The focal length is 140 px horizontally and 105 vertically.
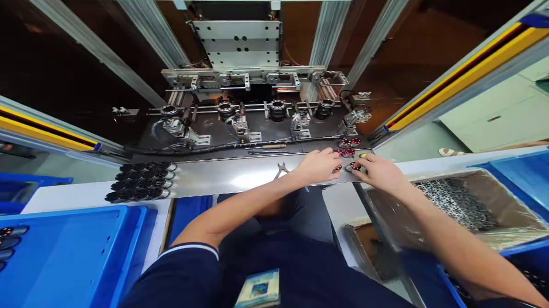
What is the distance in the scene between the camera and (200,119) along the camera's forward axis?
0.59 meters

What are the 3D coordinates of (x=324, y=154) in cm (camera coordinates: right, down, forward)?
(13.4, 0.2, 37.4)

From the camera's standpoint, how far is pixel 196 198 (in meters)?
0.96

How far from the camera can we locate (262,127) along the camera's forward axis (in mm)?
572

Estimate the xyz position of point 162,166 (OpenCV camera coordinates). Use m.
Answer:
(-0.350, 0.052, 0.465)

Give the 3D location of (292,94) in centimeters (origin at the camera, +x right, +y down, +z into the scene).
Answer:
(21.3, -92.3, 172.1)

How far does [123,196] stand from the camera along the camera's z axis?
424 mm

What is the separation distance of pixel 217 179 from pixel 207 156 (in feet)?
1.95

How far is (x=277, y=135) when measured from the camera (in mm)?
542

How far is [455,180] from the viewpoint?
1.734 ft

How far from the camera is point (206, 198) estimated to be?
97.0cm

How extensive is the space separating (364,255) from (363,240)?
0.10 m

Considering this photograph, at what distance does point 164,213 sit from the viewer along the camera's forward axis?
540 millimetres

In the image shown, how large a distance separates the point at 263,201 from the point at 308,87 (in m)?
1.22

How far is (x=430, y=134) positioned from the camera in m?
1.59
